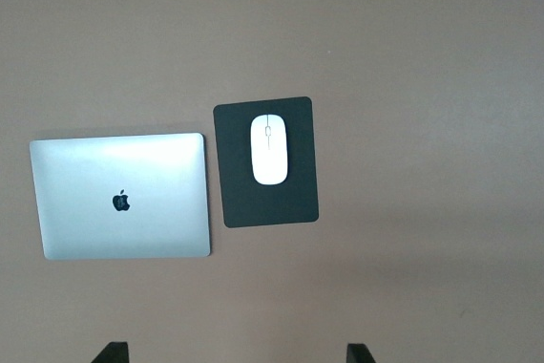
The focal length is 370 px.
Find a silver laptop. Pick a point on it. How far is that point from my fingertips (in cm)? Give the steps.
Where the fingertips would meet: pixel (237, 362), depth ≈ 16.4 cm
Silver laptop: pixel (120, 197), depth ≈ 64.0 cm
Forward = object depth - fingertip depth = 64.0 - 16.4 = 47.6 cm
Right of the fingertips ≈ -23.3 cm
Down from the fingertips ≈ -10.7 cm
Straight-line distance = √(forward² + right² + down²) = √(47.6² + (-23.3)² + (-10.7)²) = 54.1 cm
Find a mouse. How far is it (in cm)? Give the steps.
Location: (269, 138)
Edges: (269, 114), (269, 184)
Size in pixels = 184 - 114 = 70 px
Real size ≈ 11.5 cm
Distance = focal length · real size / size in pixels = 370 · 11.5 / 70 = 60.8 cm
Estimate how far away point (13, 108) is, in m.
0.632
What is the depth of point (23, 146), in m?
0.642
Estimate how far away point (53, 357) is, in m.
0.706
